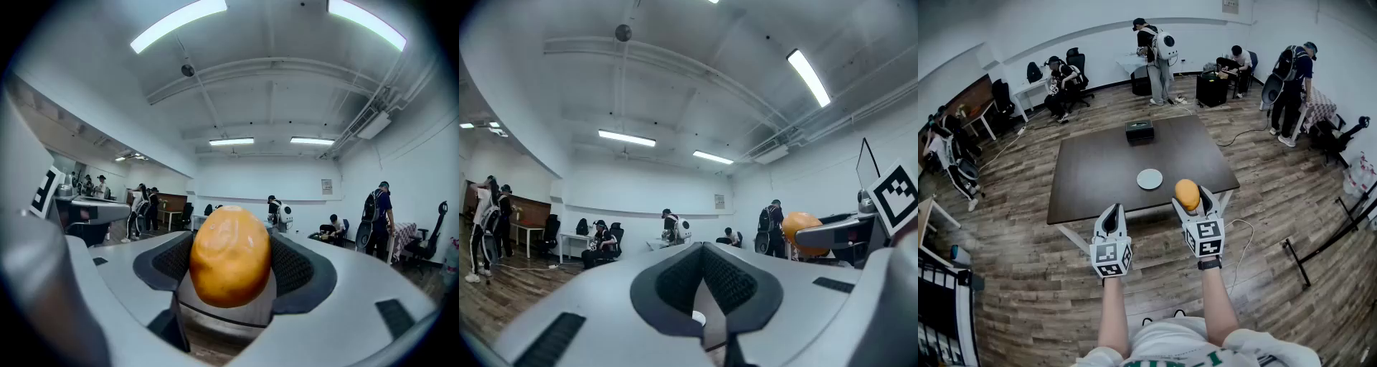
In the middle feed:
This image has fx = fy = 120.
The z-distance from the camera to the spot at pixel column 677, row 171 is 15.6 feet.
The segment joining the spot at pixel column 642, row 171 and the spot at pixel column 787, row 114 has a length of 15.7 feet.
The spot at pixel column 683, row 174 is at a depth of 15.8 feet.
